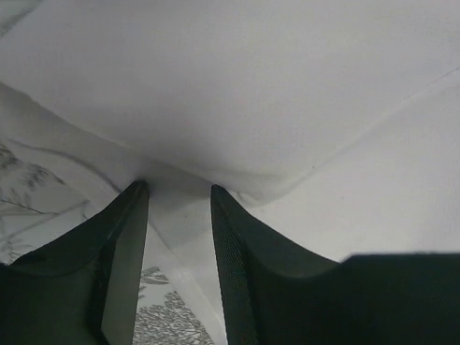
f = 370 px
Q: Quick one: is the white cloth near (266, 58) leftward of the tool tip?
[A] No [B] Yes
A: A
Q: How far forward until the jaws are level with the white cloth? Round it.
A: 0.02 m
